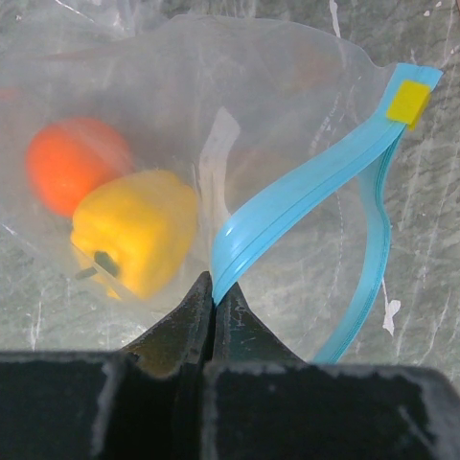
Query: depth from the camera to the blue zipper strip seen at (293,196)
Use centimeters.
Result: 11.6 cm.
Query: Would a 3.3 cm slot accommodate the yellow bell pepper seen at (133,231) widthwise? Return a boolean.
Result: False
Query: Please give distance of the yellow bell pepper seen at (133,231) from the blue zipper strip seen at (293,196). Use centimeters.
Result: 16.0 cm.
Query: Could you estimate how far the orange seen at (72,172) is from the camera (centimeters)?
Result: 27.5 cm.
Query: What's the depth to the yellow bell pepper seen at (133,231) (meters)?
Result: 0.254 m.
